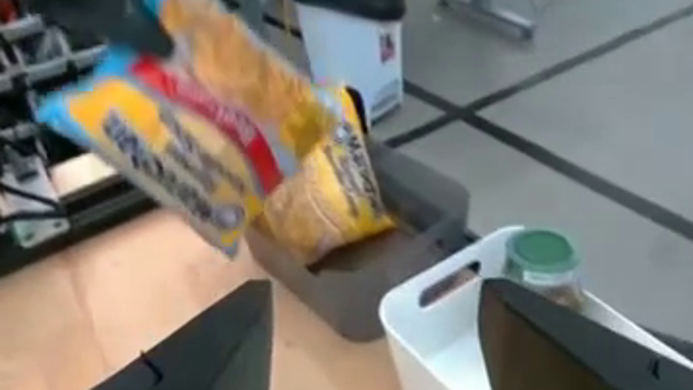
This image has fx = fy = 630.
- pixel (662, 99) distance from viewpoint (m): 2.4
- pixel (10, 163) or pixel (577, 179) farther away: pixel (577, 179)
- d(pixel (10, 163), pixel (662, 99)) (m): 2.3
